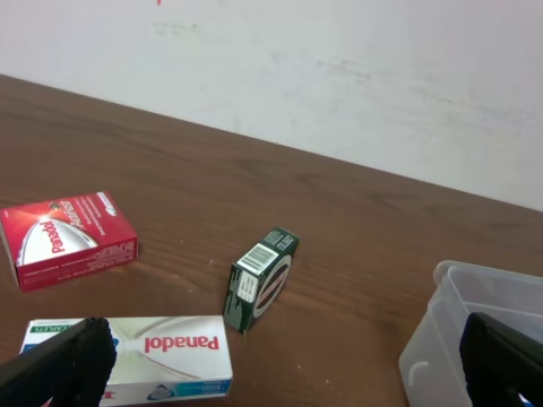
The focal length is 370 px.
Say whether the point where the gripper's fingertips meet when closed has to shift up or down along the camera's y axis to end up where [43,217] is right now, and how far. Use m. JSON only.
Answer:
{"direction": "up", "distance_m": 0.022}

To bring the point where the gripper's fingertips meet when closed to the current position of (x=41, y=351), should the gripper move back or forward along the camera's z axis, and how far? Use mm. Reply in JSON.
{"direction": "back", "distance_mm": 22}

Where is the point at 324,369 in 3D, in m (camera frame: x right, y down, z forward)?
(0.040, 0.127, 0.279)

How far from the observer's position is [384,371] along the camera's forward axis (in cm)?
28.9

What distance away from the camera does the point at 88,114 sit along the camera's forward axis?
53.9 centimetres

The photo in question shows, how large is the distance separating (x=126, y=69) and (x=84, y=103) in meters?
0.083

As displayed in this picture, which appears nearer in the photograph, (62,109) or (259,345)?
(259,345)

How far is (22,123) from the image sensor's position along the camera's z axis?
1.566 ft

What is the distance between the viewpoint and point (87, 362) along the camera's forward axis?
0.085 m

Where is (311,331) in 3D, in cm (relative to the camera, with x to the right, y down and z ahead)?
(3.4, 10.7, 30.6)

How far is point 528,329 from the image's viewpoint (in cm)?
28.2

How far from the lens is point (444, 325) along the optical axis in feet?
0.774

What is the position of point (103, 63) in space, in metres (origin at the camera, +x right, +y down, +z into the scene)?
(-0.257, -0.214, 0.564)

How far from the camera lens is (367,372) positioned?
11.24 inches

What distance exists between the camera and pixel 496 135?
57.6 centimetres

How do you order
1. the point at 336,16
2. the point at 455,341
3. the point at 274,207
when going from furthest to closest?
the point at 336,16 → the point at 274,207 → the point at 455,341

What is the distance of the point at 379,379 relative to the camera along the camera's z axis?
28.2 centimetres

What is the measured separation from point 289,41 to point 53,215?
0.389 metres

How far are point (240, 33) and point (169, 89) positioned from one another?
14.3 centimetres

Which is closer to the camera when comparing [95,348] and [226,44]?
[95,348]

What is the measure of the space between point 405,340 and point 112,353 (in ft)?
0.941

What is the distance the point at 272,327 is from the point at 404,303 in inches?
5.73

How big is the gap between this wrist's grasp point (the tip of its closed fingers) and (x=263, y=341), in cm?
20.5

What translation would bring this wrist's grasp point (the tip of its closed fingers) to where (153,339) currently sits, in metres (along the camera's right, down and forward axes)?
(-0.077, 0.054, 0.143)

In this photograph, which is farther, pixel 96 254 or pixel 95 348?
pixel 96 254

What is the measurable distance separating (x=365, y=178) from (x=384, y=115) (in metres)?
0.101

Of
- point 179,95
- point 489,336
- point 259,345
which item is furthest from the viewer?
point 179,95
